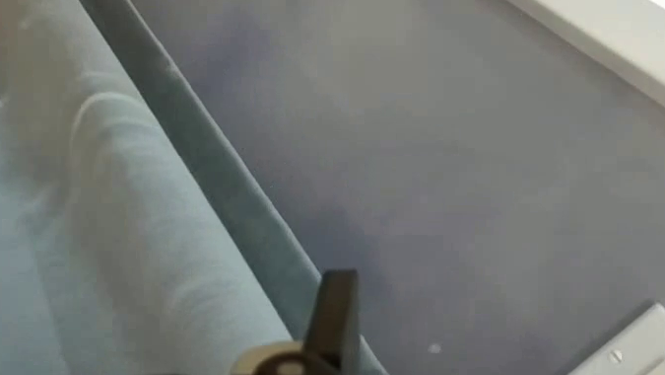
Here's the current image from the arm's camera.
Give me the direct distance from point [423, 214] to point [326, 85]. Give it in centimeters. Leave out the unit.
12.9
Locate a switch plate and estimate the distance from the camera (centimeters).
[642, 346], 30.2 centimeters
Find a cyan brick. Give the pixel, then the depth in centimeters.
No cyan brick in this image.
